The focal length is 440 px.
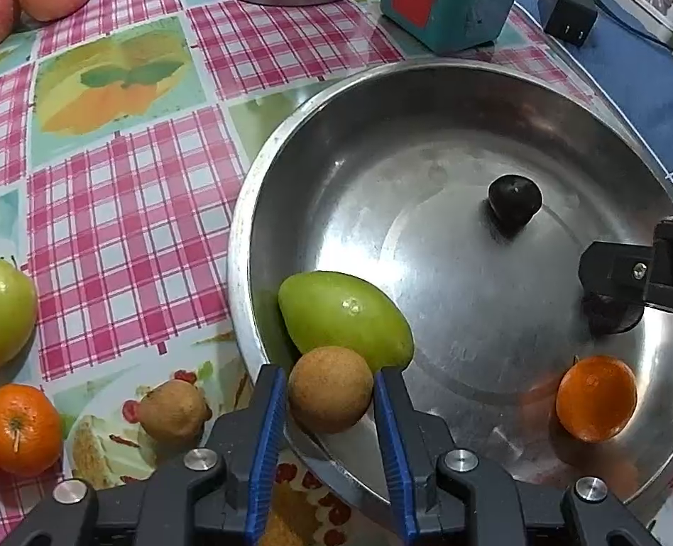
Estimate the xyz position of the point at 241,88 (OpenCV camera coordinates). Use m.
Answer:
(-0.056, -0.108, 0.237)

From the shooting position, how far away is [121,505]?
6.4 cm

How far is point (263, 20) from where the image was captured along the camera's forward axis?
270 millimetres

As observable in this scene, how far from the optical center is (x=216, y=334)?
177mm

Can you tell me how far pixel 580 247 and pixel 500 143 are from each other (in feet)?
0.241

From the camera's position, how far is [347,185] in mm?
207

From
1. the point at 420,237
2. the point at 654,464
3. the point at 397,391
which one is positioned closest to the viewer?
the point at 397,391

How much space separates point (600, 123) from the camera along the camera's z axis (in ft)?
0.675

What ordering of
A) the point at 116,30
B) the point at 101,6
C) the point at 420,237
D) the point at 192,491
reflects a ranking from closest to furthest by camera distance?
the point at 192,491
the point at 420,237
the point at 116,30
the point at 101,6

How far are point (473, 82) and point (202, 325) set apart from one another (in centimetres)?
18.8

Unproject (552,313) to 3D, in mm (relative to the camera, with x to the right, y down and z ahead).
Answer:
(104, 20, 191)

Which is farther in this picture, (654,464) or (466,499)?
(654,464)

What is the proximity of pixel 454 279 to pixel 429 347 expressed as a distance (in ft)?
0.116

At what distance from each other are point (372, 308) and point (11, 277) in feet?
0.493

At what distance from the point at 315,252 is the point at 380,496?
0.347 feet

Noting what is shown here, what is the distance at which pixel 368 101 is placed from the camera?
0.671 ft

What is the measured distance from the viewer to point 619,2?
1.308ft

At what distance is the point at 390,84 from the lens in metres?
0.206

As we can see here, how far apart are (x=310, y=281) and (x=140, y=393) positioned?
0.086 metres

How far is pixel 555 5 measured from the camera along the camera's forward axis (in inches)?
10.67

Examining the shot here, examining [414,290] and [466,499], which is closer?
[466,499]

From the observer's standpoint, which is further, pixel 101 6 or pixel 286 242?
pixel 101 6

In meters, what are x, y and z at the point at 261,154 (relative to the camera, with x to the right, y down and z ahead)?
(-0.031, -0.049, 0.176)
